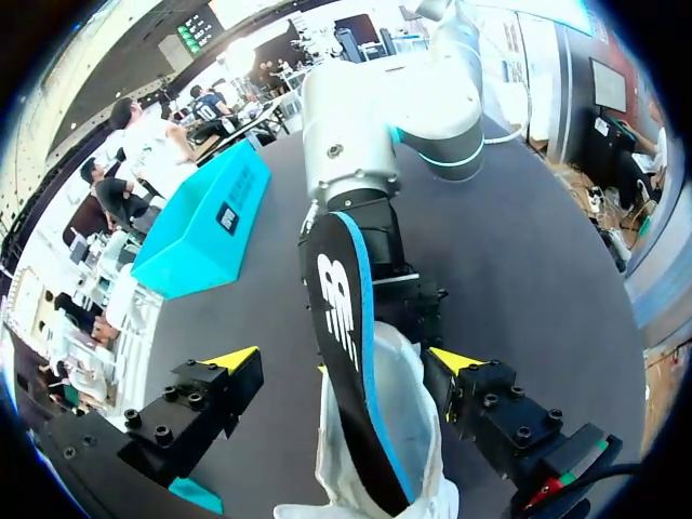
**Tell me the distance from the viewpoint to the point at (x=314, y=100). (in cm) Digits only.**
19.8

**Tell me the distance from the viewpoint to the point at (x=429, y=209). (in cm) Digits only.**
33.2

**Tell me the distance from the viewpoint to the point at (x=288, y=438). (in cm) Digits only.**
21.6

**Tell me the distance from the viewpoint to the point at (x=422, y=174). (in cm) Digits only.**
38.2

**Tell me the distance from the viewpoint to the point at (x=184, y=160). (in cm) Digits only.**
111.3

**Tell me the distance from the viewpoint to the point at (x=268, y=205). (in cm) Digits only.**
50.9

